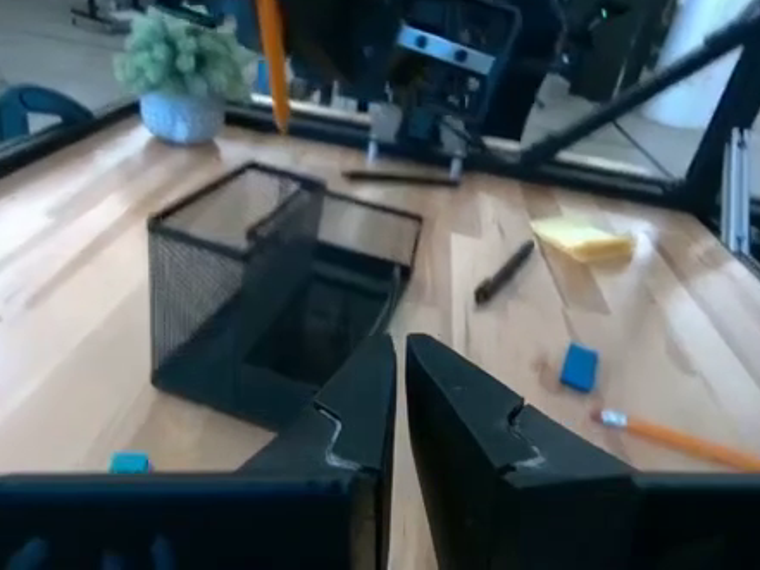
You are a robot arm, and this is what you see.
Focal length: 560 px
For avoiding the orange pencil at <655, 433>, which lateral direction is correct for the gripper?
left

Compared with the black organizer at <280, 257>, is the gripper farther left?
no

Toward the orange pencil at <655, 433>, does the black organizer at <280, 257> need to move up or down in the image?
down

